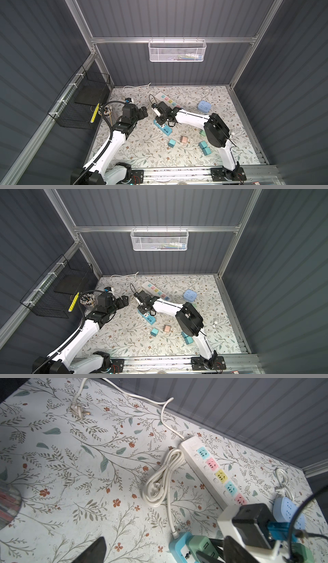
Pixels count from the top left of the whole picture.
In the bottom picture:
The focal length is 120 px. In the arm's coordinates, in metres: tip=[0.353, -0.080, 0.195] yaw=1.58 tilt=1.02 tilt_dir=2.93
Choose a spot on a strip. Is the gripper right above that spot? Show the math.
Strip: pixel (178, 546)
Spot straight below the gripper: (132, 547)
Error right in the image ≈ 0.086 m
Error up in the image ≈ 0.000 m
Image right, in the arm's axes = (cos(yaw), sin(yaw)) = (cos(1.58), sin(1.58)) = (-0.009, 1.000)
Image up, in the arm's axes = (-sin(yaw), cos(yaw)) = (-1.000, -0.009)
Move = error right · image right + error up · image up = 0.086 · (-0.009, 1.000) + 0.000 · (-1.000, -0.009) = (-0.001, 0.086) m
New position = tip + move = (0.353, -0.080) + (-0.001, 0.086) = (0.352, 0.006) m
Distance to move = √((-0.001)² + 0.086²) = 0.086 m
Lined up (within 0.02 m)? 0.086 ≥ 0.02, so no
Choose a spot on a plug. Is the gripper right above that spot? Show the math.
Plug: pixel (199, 544)
Spot straight below the gripper: (132, 547)
Error right in the image ≈ 0.106 m
Error up in the image ≈ 0.002 m
Image right, in the arm's axes = (cos(yaw), sin(yaw)) = (cos(1.58), sin(1.58)) = (-0.009, 1.000)
Image up, in the arm's axes = (-sin(yaw), cos(yaw)) = (-1.000, -0.009)
Move = error right · image right + error up · image up = 0.106 · (-0.009, 1.000) + 0.002 · (-1.000, -0.009) = (-0.003, 0.106) m
New position = tip + move = (0.353, -0.080) + (-0.003, 0.106) = (0.350, 0.026) m
Distance to move = √((-0.003)² + 0.106²) = 0.106 m
Lined up (within 0.02 m)? 0.106 ≥ 0.02, so no
